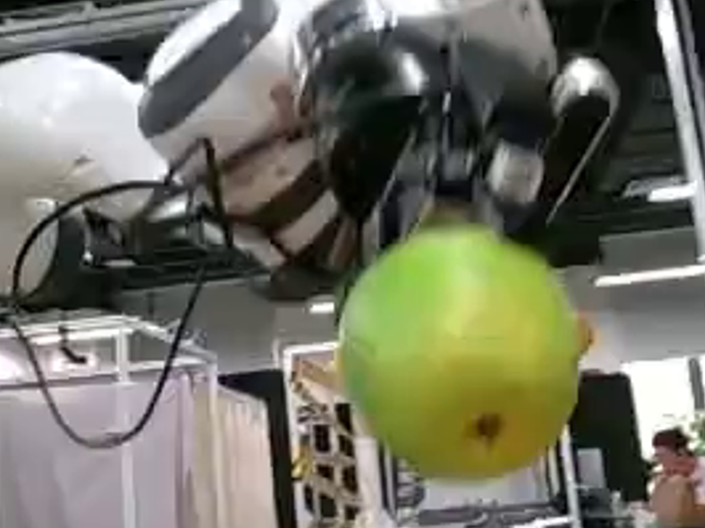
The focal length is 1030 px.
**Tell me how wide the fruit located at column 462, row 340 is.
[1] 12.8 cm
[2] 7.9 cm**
[2]

